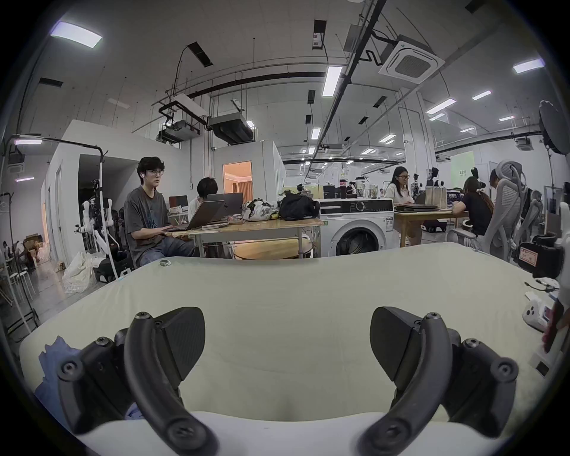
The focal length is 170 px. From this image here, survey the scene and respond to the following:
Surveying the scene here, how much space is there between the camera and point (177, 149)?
458.1cm

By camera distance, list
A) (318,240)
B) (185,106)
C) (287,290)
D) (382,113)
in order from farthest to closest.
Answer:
1. (382,113)
2. (185,106)
3. (318,240)
4. (287,290)

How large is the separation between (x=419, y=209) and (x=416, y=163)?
211.55 inches

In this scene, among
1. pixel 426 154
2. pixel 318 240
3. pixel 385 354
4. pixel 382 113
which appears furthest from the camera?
pixel 382 113

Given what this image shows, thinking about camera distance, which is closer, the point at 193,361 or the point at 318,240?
the point at 193,361

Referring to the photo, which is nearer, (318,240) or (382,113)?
(318,240)

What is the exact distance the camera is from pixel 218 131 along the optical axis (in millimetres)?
4415

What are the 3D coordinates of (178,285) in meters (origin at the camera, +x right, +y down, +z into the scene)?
(-0.422, 0.224, 0.559)

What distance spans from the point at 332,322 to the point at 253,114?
7.700 meters

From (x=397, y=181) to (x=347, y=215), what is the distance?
4.428 ft

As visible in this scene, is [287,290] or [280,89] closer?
[287,290]

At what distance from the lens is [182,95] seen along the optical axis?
2.430 meters

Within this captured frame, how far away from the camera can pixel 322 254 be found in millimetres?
1185

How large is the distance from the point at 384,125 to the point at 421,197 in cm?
666.8

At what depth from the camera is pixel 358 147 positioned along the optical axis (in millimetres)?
7009

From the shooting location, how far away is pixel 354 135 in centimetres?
700.3

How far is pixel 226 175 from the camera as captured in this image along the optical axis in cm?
596.5

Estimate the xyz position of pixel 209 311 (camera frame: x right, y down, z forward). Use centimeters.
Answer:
(-21.9, 23.8, 41.9)

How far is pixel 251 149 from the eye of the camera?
558.5cm

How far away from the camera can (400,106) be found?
14.210 ft

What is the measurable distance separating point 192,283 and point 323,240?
0.869 m

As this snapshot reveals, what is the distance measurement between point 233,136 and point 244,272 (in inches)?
214.34

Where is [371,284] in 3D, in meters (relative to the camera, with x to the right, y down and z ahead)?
(0.297, 0.193, 0.515)
